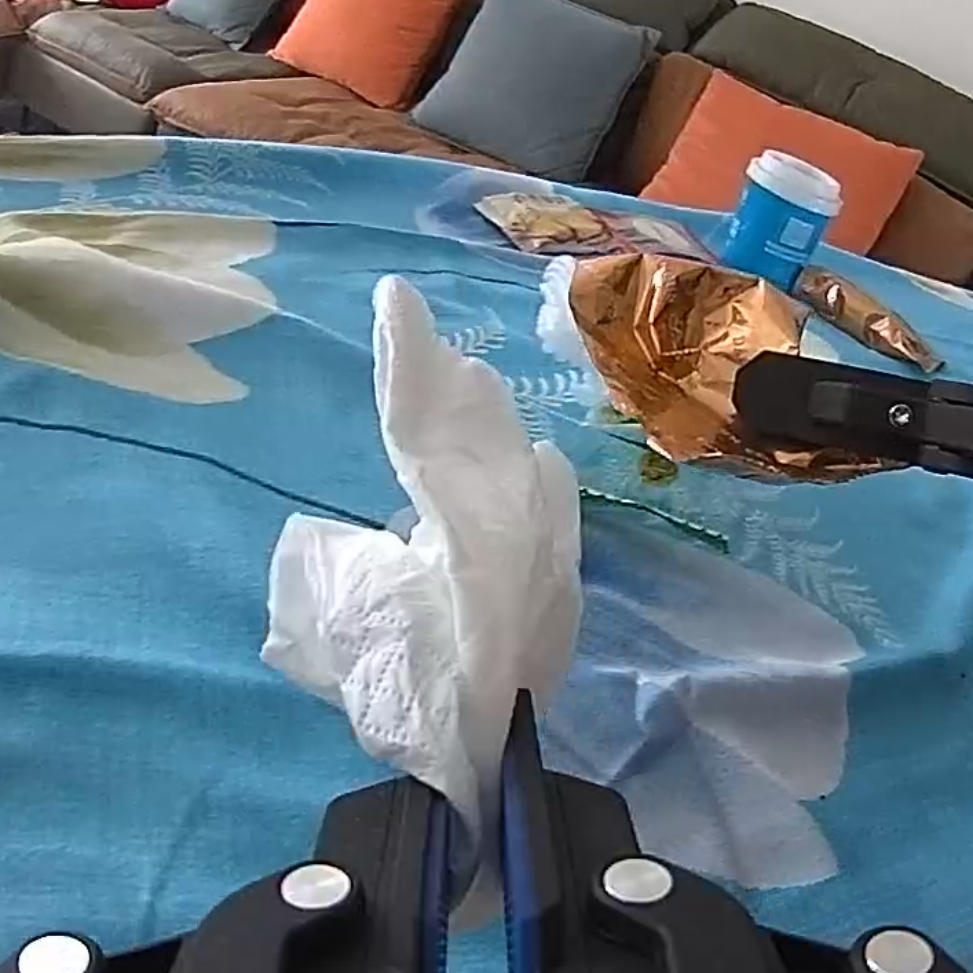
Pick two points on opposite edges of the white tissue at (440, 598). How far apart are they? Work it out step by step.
Actual size ≈ 4.8 cm
Edges: (277, 546), (574, 642)
Apparent size = √((574 - 277)² + (642 - 546)²) = 312 px
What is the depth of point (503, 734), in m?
0.106
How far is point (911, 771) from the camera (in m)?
0.211
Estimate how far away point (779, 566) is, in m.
0.270
